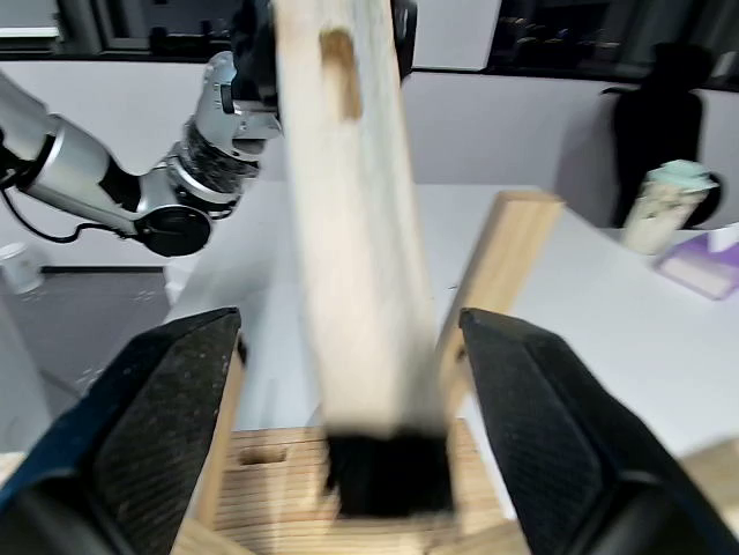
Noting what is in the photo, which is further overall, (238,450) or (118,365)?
(238,450)

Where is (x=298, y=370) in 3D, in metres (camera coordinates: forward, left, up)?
(0.385, 0.072, -0.081)

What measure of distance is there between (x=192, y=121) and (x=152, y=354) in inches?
12.21

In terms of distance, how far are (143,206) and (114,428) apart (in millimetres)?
334

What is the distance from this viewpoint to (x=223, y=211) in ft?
1.160

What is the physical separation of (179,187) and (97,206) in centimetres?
6.7

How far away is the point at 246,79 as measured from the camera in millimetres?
177

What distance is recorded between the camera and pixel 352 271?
4.06 inches

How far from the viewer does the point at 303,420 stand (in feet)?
1.109

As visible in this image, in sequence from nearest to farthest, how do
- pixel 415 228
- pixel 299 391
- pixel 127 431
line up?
pixel 127 431 < pixel 415 228 < pixel 299 391

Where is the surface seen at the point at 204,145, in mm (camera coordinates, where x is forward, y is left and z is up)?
(304, 137, 131)

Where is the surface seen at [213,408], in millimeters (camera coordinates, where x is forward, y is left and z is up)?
(84, 36, -27)

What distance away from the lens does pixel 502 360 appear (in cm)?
7.6

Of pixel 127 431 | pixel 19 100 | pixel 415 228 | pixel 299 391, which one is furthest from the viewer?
pixel 299 391

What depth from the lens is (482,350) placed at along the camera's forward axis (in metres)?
0.085

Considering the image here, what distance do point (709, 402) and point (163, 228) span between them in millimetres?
591

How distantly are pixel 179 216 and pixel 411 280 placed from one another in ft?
1.000

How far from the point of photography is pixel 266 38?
0.487 ft

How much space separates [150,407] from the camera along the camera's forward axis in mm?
61

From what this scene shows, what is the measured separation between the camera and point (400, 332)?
0.331 ft

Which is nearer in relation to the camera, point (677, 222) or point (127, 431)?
point (127, 431)

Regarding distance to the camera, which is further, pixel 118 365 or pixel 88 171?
pixel 88 171

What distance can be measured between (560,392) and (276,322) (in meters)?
0.412
